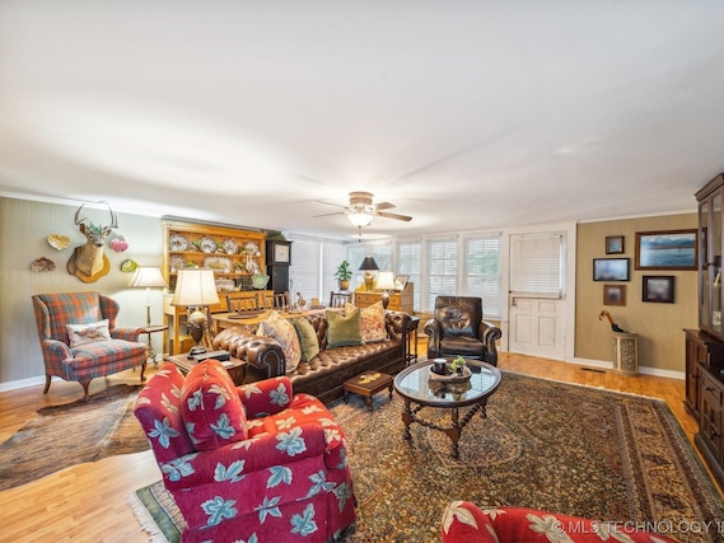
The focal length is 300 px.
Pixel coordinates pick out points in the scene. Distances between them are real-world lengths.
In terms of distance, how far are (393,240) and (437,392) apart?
4751 millimetres

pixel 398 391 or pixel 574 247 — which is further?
pixel 574 247

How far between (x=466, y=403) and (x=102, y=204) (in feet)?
16.1

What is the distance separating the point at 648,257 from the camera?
394 cm

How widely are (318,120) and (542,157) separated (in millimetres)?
1604

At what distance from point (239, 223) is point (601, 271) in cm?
582

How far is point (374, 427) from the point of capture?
261 centimetres

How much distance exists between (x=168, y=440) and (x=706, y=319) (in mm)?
4156

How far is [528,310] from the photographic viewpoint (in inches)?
197

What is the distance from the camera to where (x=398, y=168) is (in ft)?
7.92

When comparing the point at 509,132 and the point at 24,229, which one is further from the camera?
the point at 24,229

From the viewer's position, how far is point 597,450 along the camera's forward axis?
219cm

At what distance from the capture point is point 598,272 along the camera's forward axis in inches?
170

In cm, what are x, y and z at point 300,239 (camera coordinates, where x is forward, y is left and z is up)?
(682, 132, 71)

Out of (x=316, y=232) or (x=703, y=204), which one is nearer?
(x=703, y=204)

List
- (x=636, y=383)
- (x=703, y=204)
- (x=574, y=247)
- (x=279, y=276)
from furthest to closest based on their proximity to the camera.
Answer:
(x=279, y=276)
(x=574, y=247)
(x=636, y=383)
(x=703, y=204)

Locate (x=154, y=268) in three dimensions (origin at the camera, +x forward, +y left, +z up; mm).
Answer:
(4308, 2820, 34)

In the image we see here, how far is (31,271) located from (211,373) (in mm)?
3790

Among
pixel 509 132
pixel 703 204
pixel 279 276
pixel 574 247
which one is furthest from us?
pixel 279 276

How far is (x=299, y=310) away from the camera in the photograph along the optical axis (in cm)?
447

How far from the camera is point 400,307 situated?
5.92 meters

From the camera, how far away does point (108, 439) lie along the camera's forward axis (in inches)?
101

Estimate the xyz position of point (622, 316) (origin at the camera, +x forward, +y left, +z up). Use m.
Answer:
(4.14, -3.79, -0.64)
